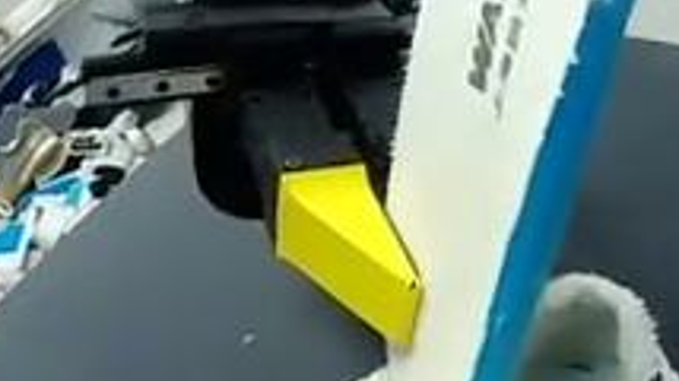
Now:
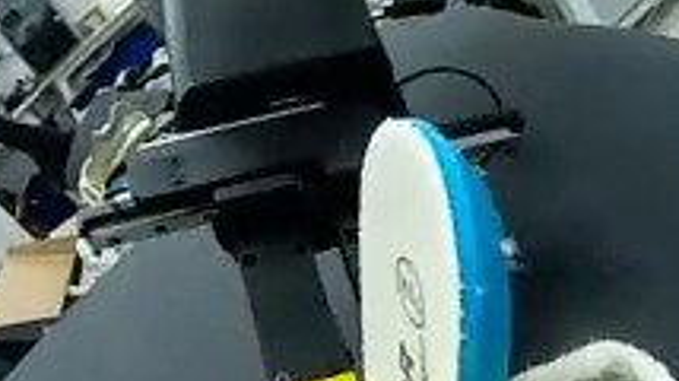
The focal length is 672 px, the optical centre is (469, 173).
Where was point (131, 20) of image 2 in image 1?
[37, 40]
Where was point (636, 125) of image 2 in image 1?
hidden
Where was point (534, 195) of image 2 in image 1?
hidden
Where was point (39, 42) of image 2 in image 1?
out of view
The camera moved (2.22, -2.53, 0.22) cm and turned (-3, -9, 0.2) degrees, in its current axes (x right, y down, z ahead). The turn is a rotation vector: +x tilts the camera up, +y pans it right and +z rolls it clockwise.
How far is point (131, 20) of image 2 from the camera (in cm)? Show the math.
Same point in image 1: (37, 40)
Lens distortion: too large to triangulate
Estimated depth ≈ 383.5 cm
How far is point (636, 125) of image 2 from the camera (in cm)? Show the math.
Same point in image 1: hidden, so can't triangulate
Estimated depth ≈ 30.3 cm
